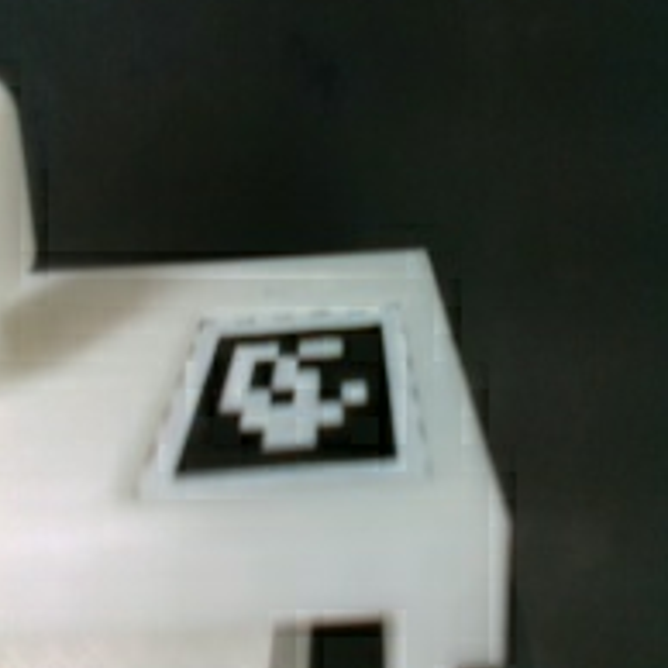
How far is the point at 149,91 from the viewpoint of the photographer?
12.8 cm

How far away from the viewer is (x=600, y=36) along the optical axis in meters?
0.13

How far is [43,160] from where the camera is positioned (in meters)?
0.13

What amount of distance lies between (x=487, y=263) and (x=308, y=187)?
0.153 feet

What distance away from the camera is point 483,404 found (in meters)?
0.14

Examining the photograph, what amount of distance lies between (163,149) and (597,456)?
0.12 m

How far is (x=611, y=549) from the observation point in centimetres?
15.4

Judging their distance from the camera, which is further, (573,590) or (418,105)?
(573,590)

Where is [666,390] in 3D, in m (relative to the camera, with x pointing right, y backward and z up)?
(0.090, -0.144, -0.009)

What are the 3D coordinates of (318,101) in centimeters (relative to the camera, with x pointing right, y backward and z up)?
(-0.4, -12.9, 3.1)

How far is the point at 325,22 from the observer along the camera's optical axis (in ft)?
0.41

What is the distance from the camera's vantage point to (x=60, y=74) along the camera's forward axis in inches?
5.03

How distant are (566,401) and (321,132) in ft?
0.25

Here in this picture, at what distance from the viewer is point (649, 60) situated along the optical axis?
0.418 ft

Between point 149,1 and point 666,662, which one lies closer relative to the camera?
point 149,1

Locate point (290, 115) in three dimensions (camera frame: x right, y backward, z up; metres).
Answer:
(-0.010, -0.130, 0.029)

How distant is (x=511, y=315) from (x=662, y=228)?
0.130 feet

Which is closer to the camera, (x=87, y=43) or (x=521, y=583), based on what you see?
(x=87, y=43)

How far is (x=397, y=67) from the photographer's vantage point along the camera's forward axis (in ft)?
0.42

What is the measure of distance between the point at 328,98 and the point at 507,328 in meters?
0.06

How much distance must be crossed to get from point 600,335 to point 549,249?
20 mm
